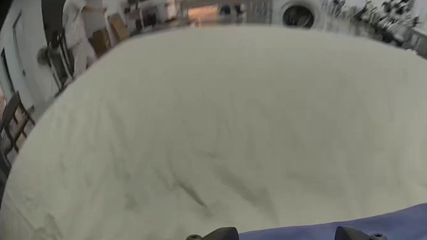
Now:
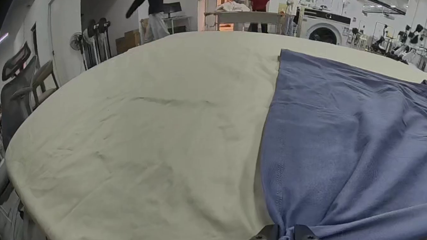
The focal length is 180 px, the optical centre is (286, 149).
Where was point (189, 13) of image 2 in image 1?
[158, 0]
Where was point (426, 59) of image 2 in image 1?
[413, 30]
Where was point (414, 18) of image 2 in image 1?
out of view
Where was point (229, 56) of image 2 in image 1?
[135, 112]
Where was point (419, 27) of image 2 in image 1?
out of view
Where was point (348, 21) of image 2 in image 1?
out of view
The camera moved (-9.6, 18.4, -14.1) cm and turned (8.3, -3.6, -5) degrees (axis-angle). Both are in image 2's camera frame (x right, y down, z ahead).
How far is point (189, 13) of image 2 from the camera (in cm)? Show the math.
In image 1: (158, 0)
Lens distortion: too large to triangulate
Depth ≈ 439.9 cm
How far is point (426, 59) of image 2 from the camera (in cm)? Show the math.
In image 1: (413, 30)
Lens distortion: too large to triangulate
Depth ≈ 375.1 cm
